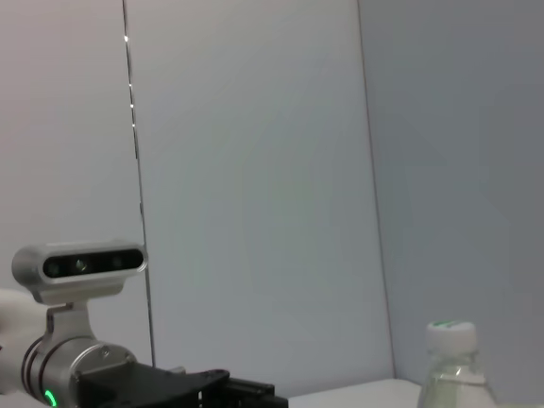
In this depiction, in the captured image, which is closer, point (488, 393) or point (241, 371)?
point (488, 393)

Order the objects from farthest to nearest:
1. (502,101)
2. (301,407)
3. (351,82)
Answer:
(351,82)
(301,407)
(502,101)

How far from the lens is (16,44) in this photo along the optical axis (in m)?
0.777

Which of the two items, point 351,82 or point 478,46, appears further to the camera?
point 351,82

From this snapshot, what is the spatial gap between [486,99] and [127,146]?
48.4 cm

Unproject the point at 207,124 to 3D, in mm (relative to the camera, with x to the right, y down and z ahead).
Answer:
(-97, -120, 859)

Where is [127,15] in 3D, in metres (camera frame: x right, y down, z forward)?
(-0.206, -0.270, 0.832)

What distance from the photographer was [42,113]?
0.781 m

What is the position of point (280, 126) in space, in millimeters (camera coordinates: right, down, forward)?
(13, -123, 900)

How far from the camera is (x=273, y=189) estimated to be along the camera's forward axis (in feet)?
2.914

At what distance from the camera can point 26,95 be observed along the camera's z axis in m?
0.776

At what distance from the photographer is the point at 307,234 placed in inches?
35.51

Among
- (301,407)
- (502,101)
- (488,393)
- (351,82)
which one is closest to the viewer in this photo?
(488,393)

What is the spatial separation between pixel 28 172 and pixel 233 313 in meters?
0.345

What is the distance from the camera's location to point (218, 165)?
86.1 centimetres

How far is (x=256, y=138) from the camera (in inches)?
34.83

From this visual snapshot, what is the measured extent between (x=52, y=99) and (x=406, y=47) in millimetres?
509

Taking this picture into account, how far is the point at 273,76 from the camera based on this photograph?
902mm

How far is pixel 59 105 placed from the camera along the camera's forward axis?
78.9cm

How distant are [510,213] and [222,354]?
1.453 ft

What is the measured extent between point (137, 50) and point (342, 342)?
541 millimetres

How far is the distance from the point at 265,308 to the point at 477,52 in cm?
46.2

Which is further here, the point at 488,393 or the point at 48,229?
the point at 48,229
